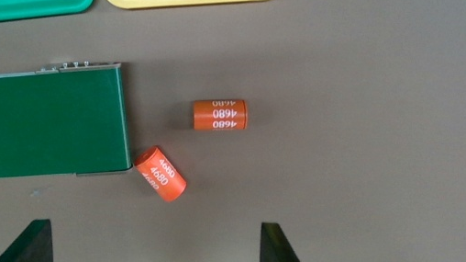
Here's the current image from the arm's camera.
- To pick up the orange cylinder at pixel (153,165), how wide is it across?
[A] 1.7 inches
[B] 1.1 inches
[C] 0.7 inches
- [A]
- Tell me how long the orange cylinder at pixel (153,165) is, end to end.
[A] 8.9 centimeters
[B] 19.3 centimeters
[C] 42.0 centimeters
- [A]
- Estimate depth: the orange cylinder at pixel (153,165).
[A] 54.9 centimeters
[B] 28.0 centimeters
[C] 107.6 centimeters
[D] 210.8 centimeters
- [A]
